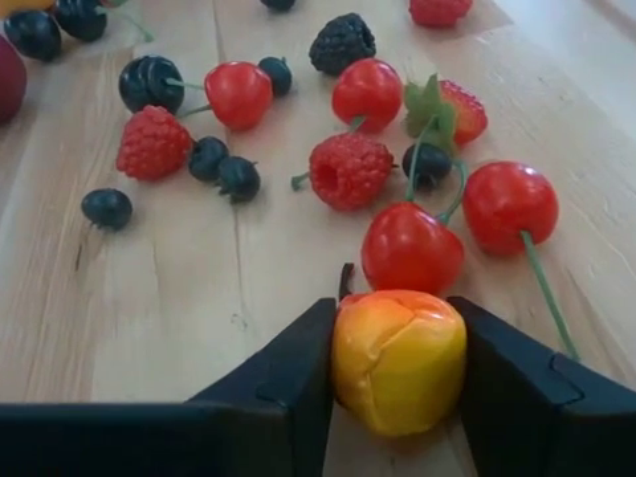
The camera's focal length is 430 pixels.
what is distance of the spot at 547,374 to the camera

About 2.5 in from the camera.

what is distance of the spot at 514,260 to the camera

About 4.5 in from the camera.

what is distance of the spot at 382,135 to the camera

About 6.0 in from the camera.

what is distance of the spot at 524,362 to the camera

About 2.7 in from the camera.

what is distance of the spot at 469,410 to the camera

About 3.4 in from the camera.

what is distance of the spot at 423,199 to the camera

About 5.3 in from the camera.

